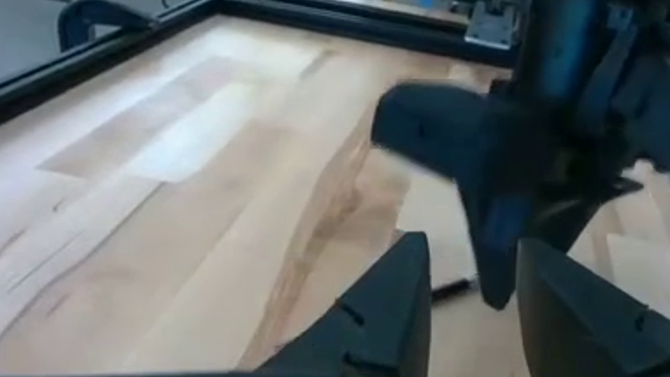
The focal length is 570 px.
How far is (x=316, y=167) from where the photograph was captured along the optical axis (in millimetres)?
389

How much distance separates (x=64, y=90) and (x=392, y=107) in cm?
34.2

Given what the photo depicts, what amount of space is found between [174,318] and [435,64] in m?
0.395

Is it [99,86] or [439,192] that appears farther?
[99,86]

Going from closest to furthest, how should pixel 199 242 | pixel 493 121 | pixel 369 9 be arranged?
pixel 493 121 < pixel 199 242 < pixel 369 9

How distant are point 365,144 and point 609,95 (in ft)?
0.774

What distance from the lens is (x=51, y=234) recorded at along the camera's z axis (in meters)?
0.317

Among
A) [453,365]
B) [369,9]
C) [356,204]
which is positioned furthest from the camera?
[369,9]

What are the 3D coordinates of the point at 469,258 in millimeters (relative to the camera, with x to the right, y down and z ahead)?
(77, 40, 317)

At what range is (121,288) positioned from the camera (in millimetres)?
287

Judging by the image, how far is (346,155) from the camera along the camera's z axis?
0.405m

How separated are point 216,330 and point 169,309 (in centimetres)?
2.6

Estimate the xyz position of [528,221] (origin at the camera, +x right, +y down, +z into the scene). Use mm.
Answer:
(79, 14, 223)

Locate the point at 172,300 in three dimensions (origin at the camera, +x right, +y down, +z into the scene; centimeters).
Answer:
(-7.3, 5.2, 28.2)

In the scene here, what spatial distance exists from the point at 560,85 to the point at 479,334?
128mm

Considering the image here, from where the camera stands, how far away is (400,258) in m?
0.093

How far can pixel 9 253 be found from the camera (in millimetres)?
304

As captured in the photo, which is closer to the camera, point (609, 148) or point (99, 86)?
point (609, 148)

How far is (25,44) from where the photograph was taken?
260.3cm

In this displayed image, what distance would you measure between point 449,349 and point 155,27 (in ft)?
1.373

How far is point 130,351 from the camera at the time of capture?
25.6 cm

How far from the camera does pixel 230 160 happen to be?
1.282 ft

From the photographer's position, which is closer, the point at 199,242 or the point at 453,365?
the point at 453,365
